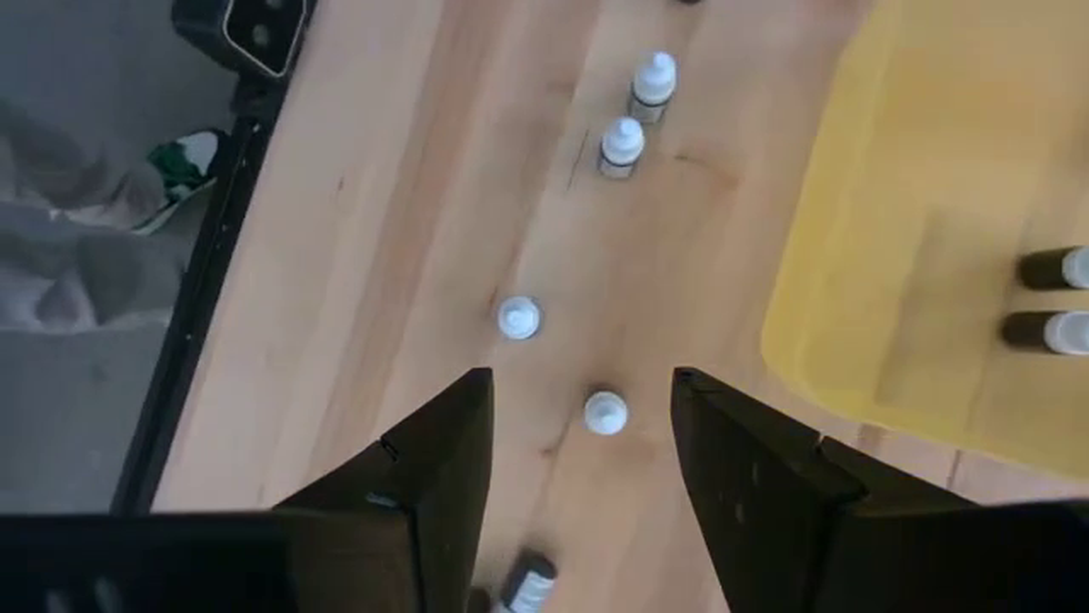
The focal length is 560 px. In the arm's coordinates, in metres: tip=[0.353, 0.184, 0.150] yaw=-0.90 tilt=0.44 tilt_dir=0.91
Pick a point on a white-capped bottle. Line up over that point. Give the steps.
White-capped bottle: pixel (604, 411)
Where the gripper would land: (599, 365)
Offset right in the image ≈ 0.003 m
Offset up in the image ≈ -0.017 m
Image right, in the arm's axes = (cos(yaw), sin(yaw)) = (cos(-0.90), sin(-0.90)) = (0.622, -0.783)
Image up, in the arm's axes = (-sin(yaw), cos(yaw)) = (0.783, 0.622)
Move = offset right * image right + offset up * image up = 0.003 * (0.622, -0.783) + (-0.017) * (0.783, 0.622) = (-0.011, -0.013) m
New position = tip + move = (0.353, 0.184) + (-0.011, -0.013) = (0.342, 0.171) m
Distance to move = sqrt((-0.011)^2 + (-0.013)^2) = 0.017 m
Already lined up (within 0.02 m)? 0.017 < 0.02, so yes
